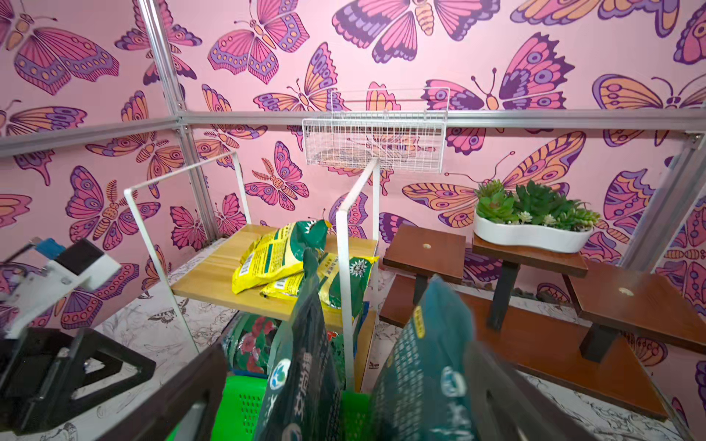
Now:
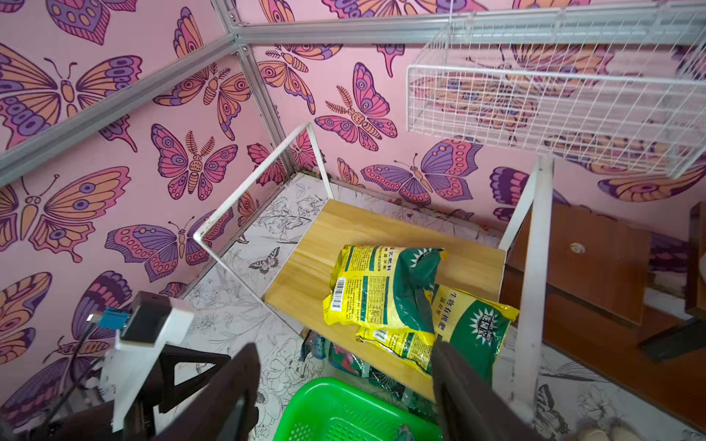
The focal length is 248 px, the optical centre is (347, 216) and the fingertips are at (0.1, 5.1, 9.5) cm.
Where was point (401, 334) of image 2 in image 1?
[296, 278]
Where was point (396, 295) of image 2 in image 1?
[292, 245]
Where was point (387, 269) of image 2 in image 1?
[287, 234]
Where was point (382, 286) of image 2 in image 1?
[282, 246]
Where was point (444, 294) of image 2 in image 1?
[331, 257]
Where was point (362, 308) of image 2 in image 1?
[266, 265]
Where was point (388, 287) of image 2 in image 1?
[287, 243]
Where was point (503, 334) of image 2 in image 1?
[369, 269]
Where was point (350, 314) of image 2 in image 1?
[256, 271]
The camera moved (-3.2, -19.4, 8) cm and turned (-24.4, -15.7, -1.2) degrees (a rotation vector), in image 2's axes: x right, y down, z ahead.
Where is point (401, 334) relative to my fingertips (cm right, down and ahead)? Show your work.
In image 1: (296, 278)
Lens distortion: small
Without the rotation = (296, 278) rotated by (24.4, 15.7, 1.2) degrees = (366, 170)
Disparity in y = 170 - 334 = -164 px
Pixels from centre = 170 - 216 = -46 px
Depth = (focal length × move down - pixels from centre × move ahead) / disparity = (248 × (-19.4) - (-46) × 8) / (-164) = (-4811.2 - (-368)) / (-164) = -4443.2 / (-164) = 27.1 cm
Right of the camera ≈ 6.0 cm
Down from the camera ≈ 12.1 cm
From the fingertips = (right, down, depth) - fingertips = (6.0, 12.1, 27.1) - (0.1, 5.1, 9.5) = (5.9, 7.0, 17.6) cm
Would the fingertips close on that exact spot? no
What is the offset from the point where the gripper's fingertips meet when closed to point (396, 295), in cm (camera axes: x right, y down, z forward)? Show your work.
In image 1: (292, 245)
Lens distortion: small
Without the rotation = (292, 245) rotated by (24.4, 15.7, 1.2) degrees = (362, 136)
Disparity in y = 136 - 295 = -159 px
Pixels from centre = 136 - 216 = -80 px
Depth = (focal length × move down - pixels from centre × move ahead) / disparity = (248 × (-19.4) - (-80) × 8) / (-159) = (-4811.2 - (-640)) / (-159) = -4171.2 / (-159) = 26.2 cm
Right of the camera ≈ 5.2 cm
Down from the camera ≈ 7.8 cm
From the fingertips = (right, down, depth) - fingertips = (5.2, 7.8, 26.2) - (0.1, 5.1, 9.5) = (5.1, 2.7, 16.7) cm
Would the fingertips close on that exact spot? no
